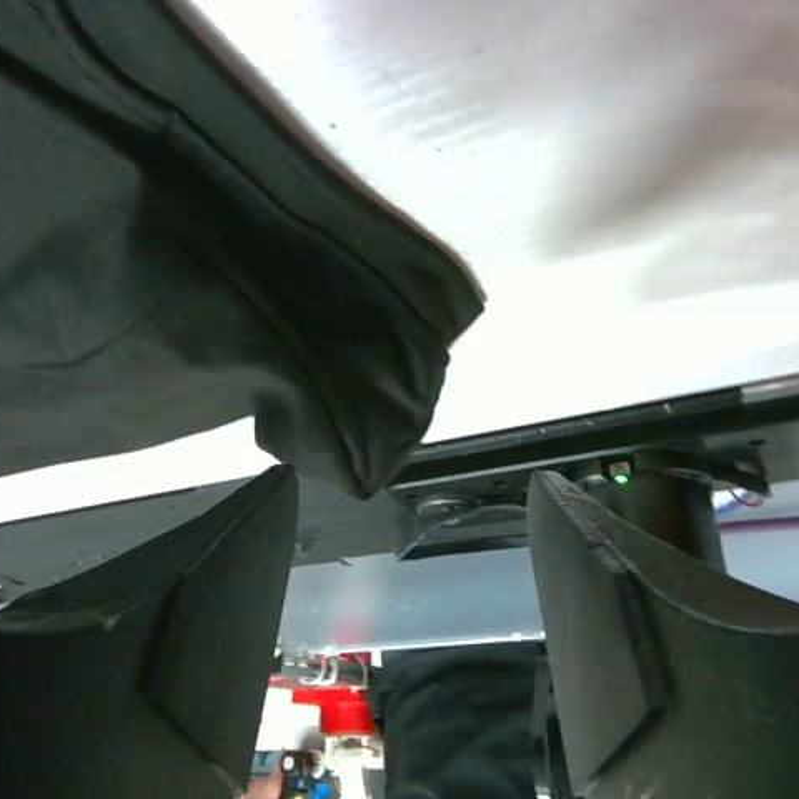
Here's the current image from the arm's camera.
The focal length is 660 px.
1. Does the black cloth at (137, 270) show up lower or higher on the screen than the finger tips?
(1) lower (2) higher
2
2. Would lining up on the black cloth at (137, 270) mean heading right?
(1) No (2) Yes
1
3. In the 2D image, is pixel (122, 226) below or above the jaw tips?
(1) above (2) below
1
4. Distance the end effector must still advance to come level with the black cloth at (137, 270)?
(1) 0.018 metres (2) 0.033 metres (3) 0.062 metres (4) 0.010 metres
2
